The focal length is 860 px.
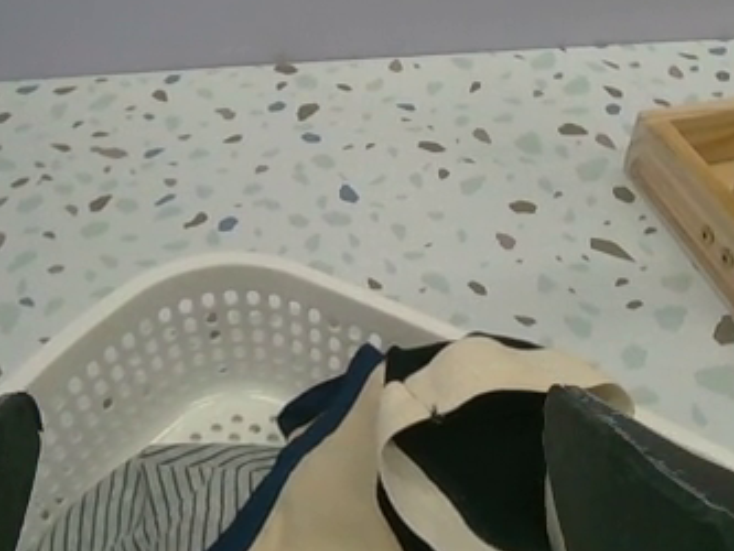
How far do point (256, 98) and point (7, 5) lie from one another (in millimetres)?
213

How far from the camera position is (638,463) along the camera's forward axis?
105 mm

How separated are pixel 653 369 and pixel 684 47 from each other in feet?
1.26

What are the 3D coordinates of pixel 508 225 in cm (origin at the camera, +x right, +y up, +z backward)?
(9.6, 3.4, -59.5)

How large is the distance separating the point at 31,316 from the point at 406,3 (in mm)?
400

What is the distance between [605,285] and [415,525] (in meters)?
0.31

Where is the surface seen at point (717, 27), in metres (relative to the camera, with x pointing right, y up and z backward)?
(0.315, 0.223, -0.774)

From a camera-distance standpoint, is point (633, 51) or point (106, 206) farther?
point (633, 51)

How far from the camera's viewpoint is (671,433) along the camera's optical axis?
369mm

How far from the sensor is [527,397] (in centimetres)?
28.6

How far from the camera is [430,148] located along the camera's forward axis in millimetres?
657

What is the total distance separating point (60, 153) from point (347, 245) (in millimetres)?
242

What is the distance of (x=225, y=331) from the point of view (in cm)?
46.1

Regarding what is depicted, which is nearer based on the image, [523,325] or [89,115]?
[523,325]

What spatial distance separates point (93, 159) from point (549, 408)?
21.98 inches

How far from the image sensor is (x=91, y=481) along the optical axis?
42.8cm

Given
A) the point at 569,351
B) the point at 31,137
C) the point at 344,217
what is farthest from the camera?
the point at 31,137

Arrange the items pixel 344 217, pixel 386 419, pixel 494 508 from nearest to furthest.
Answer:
1. pixel 386 419
2. pixel 494 508
3. pixel 344 217

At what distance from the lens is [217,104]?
2.280 feet

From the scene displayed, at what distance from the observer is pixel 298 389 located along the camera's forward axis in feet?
1.54

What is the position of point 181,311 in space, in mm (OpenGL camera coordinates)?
(-97, -19, -445)

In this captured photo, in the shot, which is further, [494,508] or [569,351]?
[569,351]

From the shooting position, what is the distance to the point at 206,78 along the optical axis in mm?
722
